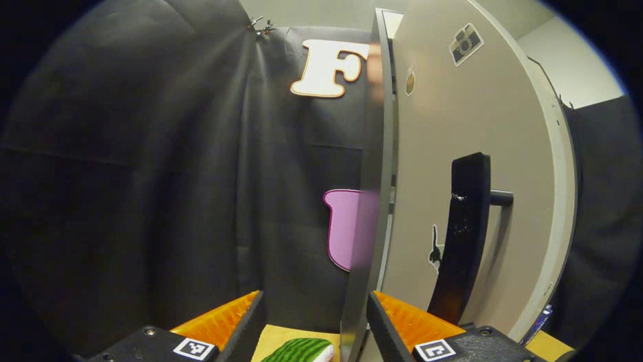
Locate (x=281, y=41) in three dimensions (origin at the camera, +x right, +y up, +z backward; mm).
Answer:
(-160, 656, -725)

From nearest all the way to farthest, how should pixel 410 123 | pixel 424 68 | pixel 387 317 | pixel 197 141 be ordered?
pixel 387 317
pixel 424 68
pixel 410 123
pixel 197 141

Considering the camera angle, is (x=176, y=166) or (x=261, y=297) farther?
(x=176, y=166)

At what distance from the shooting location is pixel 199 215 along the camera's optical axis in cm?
47.7

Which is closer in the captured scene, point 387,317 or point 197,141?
point 387,317

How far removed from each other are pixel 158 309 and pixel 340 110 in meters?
0.80

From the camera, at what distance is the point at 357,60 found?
0.68 meters

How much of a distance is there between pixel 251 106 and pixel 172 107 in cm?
34.6

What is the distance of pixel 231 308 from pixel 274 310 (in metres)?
0.71

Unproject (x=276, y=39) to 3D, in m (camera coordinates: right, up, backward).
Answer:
(-0.182, 0.679, -0.730)

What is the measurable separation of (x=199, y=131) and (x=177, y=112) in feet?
0.32

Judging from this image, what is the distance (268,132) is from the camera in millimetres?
694

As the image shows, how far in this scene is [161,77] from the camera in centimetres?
30.5

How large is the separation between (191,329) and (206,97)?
1.924 feet

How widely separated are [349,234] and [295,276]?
0.789ft

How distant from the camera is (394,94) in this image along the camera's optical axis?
0.32 m

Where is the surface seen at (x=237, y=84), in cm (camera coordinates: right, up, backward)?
(-27.1, 36.5, -62.7)

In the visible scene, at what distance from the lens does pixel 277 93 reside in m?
0.70

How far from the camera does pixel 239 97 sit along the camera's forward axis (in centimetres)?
63.7

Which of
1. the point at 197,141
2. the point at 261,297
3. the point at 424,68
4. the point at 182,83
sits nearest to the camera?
the point at 261,297

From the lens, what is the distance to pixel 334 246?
65.4 centimetres

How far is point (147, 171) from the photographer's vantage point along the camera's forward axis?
32.4 cm

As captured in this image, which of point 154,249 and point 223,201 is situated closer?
point 154,249
